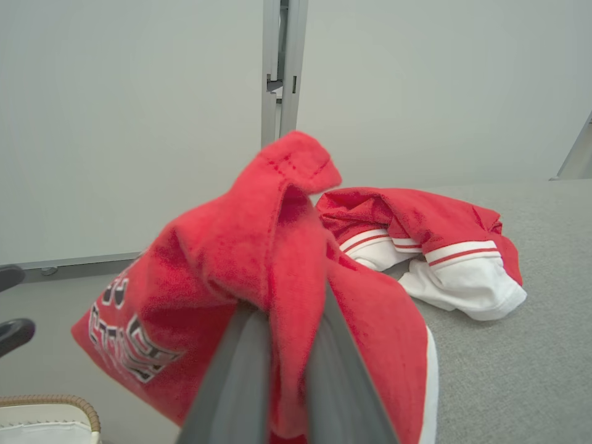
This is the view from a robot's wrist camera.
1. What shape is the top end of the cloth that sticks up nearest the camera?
A folded, blunt point
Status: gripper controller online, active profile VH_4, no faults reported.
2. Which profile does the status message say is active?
The active profile is VH_4.
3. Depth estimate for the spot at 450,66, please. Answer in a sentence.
The spot at 450,66 is at a depth of 73.5 cm.
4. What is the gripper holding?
A red cloth with lettering on it
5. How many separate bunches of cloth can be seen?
Two
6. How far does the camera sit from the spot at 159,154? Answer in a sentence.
From the look of it, the spot at 159,154 is 64.8 cm from the camera.
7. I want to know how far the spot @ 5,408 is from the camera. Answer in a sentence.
The depth of the spot @ 5,408 is 36.8 cm.
